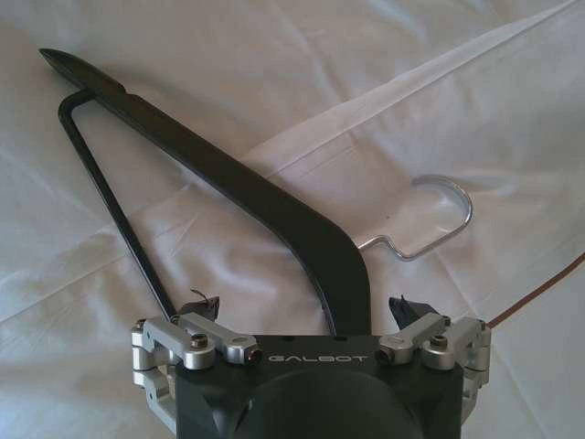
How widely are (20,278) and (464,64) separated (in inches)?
14.25

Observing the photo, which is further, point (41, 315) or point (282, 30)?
point (282, 30)

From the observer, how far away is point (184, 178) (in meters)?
0.254

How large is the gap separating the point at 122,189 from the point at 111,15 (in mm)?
128

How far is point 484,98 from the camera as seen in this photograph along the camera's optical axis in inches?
11.19

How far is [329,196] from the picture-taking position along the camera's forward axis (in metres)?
0.261

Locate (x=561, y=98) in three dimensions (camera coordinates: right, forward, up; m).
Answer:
(0.225, 0.292, 0.102)

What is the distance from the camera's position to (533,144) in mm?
283

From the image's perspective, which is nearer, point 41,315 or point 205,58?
point 41,315

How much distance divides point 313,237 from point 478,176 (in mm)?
140

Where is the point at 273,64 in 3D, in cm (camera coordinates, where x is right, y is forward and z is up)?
(-1.1, 27.3, 12.1)

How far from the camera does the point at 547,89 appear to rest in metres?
0.292

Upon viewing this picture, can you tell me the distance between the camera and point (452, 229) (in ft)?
0.861

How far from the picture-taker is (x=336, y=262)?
25.0 cm

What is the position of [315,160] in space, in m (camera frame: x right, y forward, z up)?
(0.020, 0.264, 0.045)

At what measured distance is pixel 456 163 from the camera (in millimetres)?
276

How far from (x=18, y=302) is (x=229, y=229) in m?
0.140

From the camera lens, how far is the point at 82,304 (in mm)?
228

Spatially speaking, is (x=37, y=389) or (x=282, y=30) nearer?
(x=37, y=389)

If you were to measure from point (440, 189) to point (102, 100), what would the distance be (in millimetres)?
251

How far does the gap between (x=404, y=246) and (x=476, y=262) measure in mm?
57
